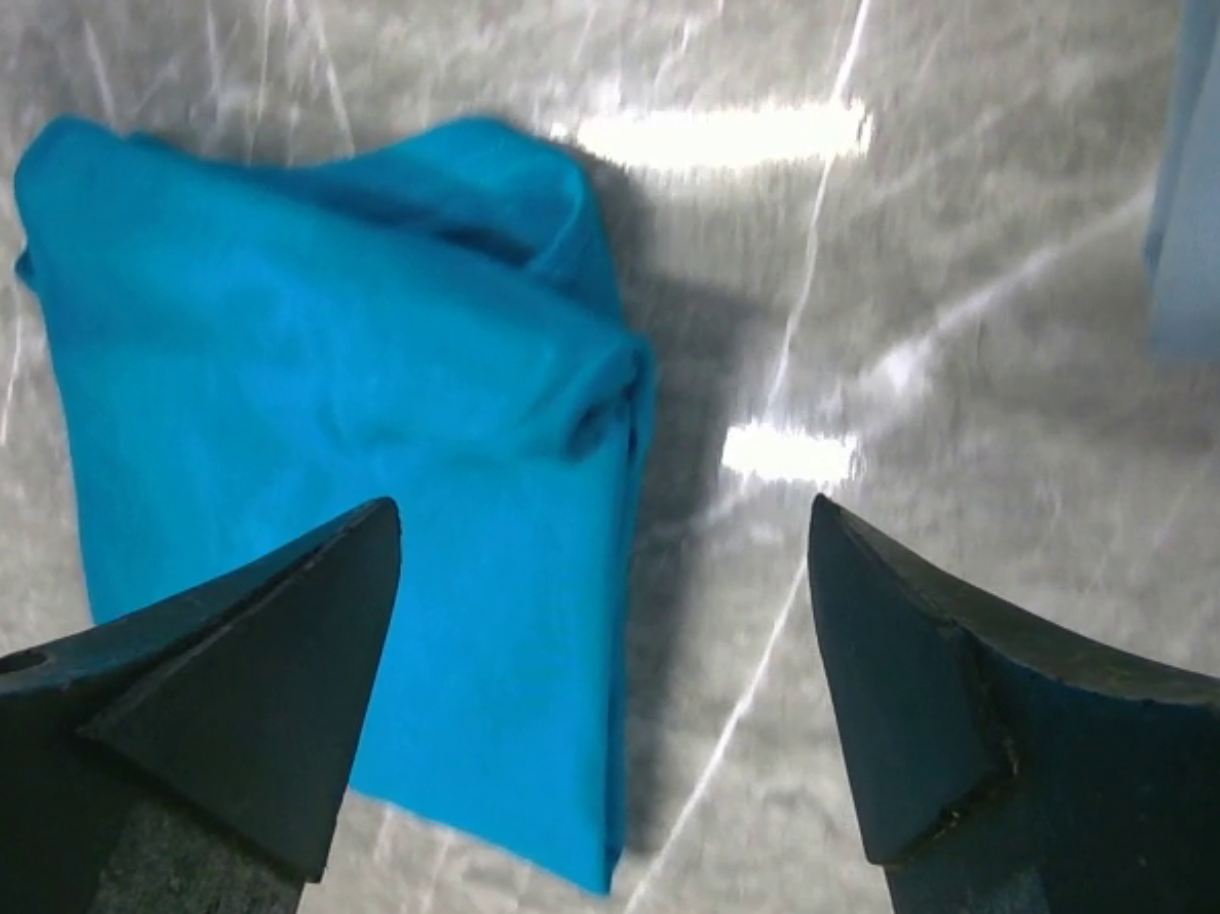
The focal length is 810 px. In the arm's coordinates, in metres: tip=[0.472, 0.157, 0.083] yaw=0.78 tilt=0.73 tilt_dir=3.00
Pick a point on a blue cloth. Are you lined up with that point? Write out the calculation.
Blue cloth: pixel (290, 346)
Going straight down, the gripper lands at: (735, 420)
Error right in the image ≈ -0.116 m
Error up in the image ≈ 0.015 m
Image right, in the arm's axes = (cos(yaw), sin(yaw)) = (cos(0.78), sin(0.78)) = (0.711, 0.703)
Image up, in the arm's axes = (-sin(yaw), cos(yaw)) = (-0.703, 0.711)
Move = error right × image right + error up × image up = -0.116 × (0.711, 0.703) + 0.015 × (-0.703, 0.711) = (-0.093, -0.071) m
New position = tip + move = (0.472, 0.157) + (-0.093, -0.071) = (0.379, 0.086) m
Distance to move = √((-0.093)² + (-0.071)²) = 0.117 m
Lined up (within 0.02 m)? 0.117 ≥ 0.02, so no
